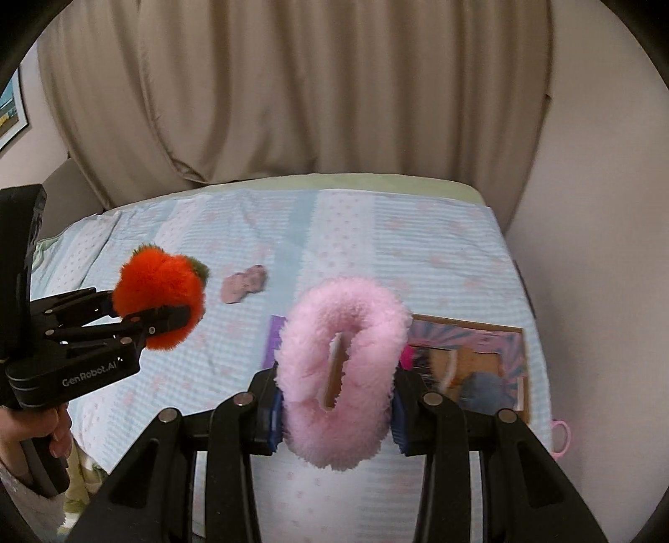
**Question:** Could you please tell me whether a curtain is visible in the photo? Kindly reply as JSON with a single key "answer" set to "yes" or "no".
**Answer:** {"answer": "yes"}

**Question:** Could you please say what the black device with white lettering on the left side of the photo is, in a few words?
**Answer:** A handheld robotic gripper

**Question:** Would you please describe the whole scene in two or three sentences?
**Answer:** A pair of black gripper jaws in the foreground holds a fluffy pink ring, while a person's hand on the left holds another black gripper with a fuzzy orange ball. Behind them is a surface covered with a pale blue and white patterned cloth, with a small pinkish item and a shallow box of assorted things on it. Beige curtains hang at the back, and a plain pale wall is on the right.

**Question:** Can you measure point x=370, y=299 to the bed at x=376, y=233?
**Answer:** approx. 54.5 cm

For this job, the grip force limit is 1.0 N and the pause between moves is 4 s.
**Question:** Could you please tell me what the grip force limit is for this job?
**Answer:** The grip force limit is 1.0 N.

